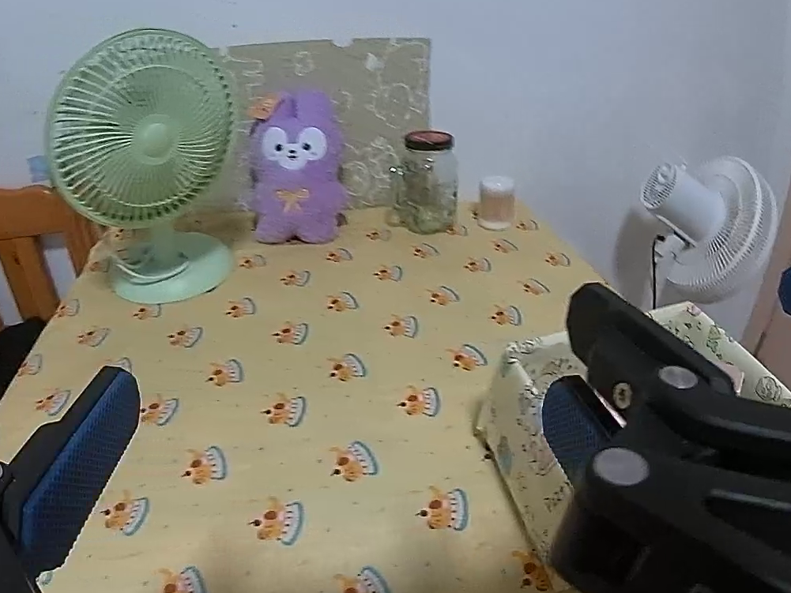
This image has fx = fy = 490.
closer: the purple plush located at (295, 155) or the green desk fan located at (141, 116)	The green desk fan.
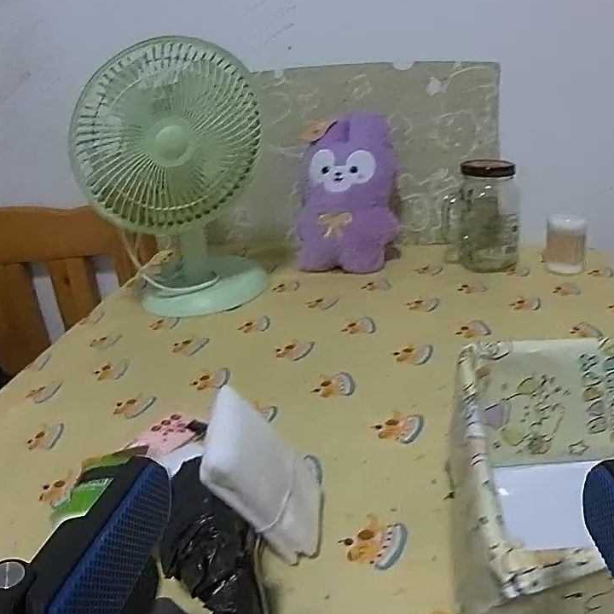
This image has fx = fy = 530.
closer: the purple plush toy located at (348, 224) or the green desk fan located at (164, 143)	The green desk fan.
